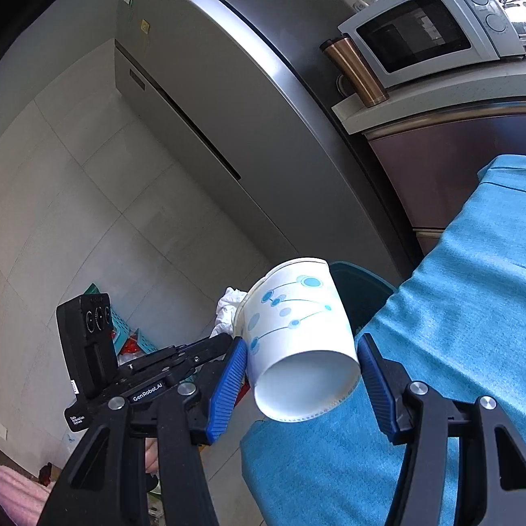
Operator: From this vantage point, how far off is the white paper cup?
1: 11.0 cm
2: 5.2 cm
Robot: 1
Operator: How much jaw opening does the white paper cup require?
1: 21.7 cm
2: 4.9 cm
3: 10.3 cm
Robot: 2
